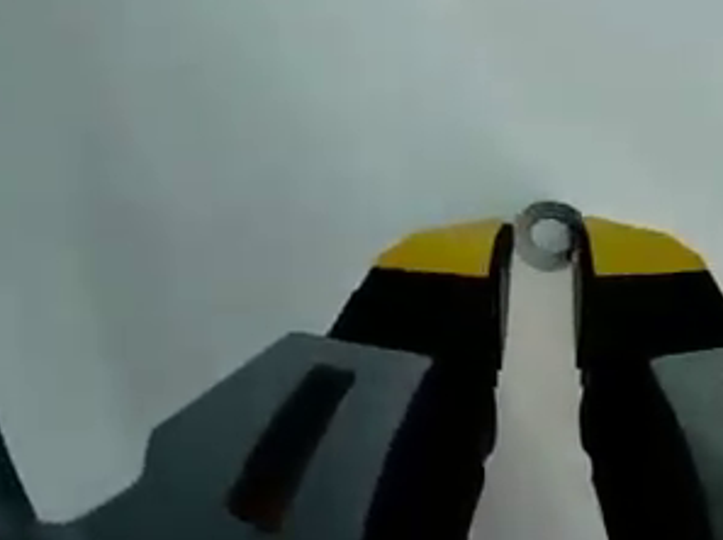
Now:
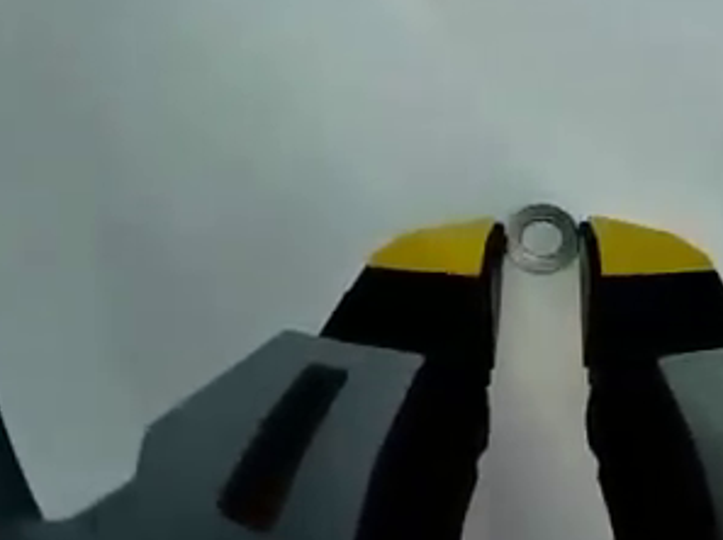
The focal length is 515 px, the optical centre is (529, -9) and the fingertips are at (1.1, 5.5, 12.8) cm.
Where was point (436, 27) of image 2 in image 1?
[474, 20]
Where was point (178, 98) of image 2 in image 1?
[196, 66]
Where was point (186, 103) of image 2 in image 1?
[203, 72]
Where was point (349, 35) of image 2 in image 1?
[383, 18]
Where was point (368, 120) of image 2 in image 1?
[395, 110]
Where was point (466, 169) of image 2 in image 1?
[484, 169]
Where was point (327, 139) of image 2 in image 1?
[349, 126]
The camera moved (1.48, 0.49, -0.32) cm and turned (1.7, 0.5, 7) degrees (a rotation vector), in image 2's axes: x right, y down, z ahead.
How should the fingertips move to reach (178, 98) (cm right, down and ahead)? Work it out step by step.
Same point in image 1: (196, 66)
Lens distortion: too large to triangulate
Depth ≈ 15.1 cm
Right of the camera ≈ -12.6 cm
Down from the camera ≈ 3.9 cm
From the fingertips = (right, down, depth) - fingertips = (-12.6, 3.9, 15.1) - (1.1, 5.5, 12.8) = (-13.7, -1.6, 2.3) cm
Is that point where the fingertips would close? no
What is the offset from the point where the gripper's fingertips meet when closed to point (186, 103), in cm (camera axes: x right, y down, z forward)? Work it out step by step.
Same point in image 1: (203, 72)
Lens distortion: too large to triangulate
Depth ≈ 14.9 cm
Right of the camera ≈ -12.1 cm
Down from the camera ≈ 4.0 cm
From the fingertips = (right, down, depth) - fingertips = (-12.1, 4.0, 14.9) - (1.1, 5.5, 12.8) = (-13.2, -1.5, 2.1) cm
Is that point where the fingertips would close? no
